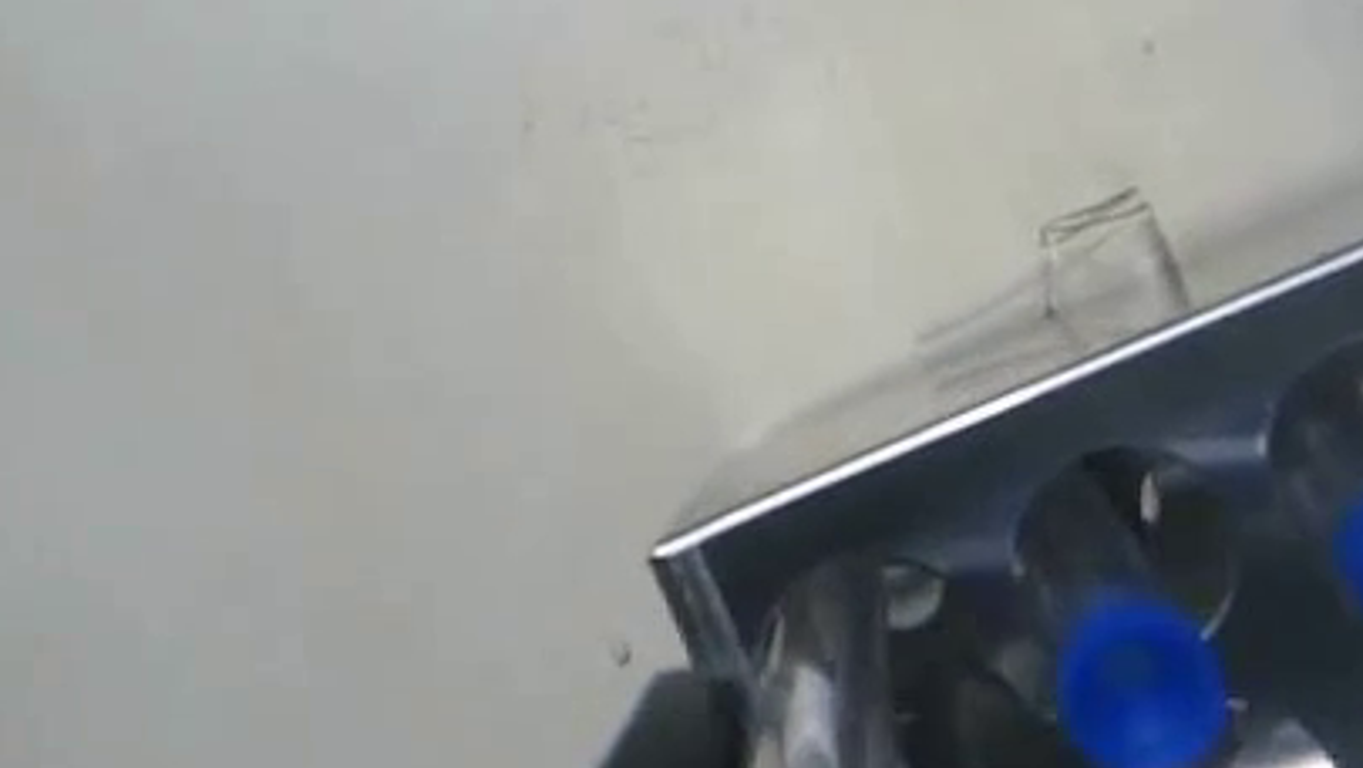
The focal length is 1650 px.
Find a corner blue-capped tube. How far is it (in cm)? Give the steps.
Location: (1135, 678)
Opposite edges: (1053, 676), (1165, 595)
Apparent size = √((1165 - 1053)² + (676 - 595)²) = 138 px
True size ≈ 1.0 cm
Depth = focal length × true size / apparent size = 1650 × 1.0 / 138 = 12.0 cm
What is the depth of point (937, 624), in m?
0.153
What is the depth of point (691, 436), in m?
0.241
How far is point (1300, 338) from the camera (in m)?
0.154
